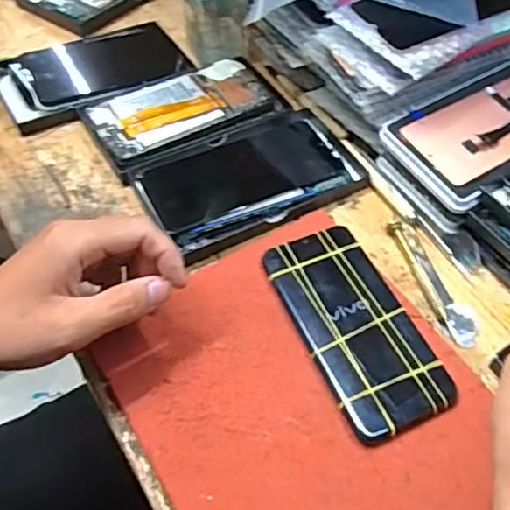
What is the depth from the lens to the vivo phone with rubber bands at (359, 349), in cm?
43.6
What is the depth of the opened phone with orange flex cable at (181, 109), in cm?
56.7
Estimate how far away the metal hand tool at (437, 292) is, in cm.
48.0
